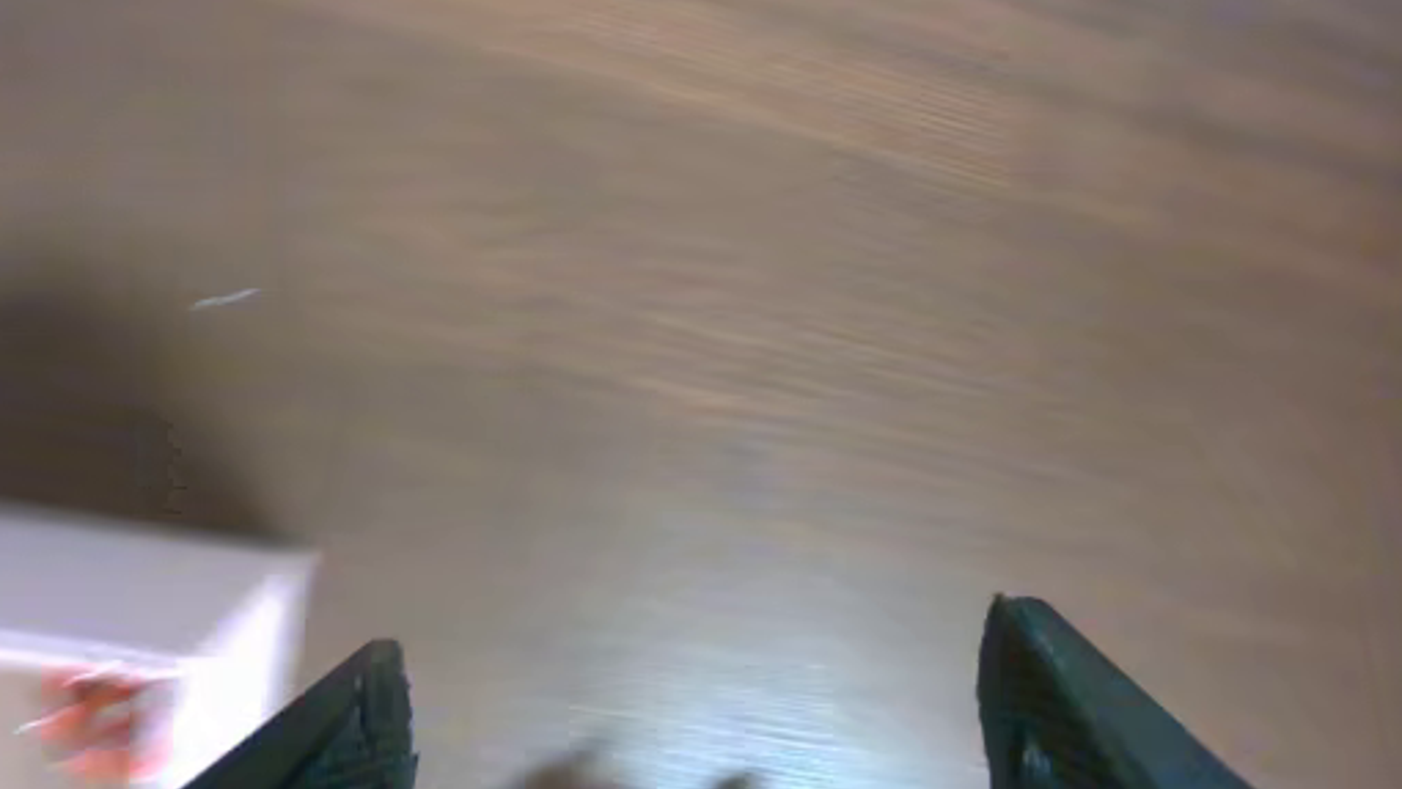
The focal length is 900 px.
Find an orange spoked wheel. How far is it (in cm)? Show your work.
Position in the image: (97, 732)
Opposite edges: (28, 725), (149, 725)
Span in the image = 149 - 28 = 121 px
Physical span ~ 3.5 cm
Distance from the camera = focal length * physical span / span in the image = 900 * 3.5 / 121 = 26.0 cm
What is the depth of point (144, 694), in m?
0.27
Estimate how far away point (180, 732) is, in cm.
27.1
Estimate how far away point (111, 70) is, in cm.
26.5
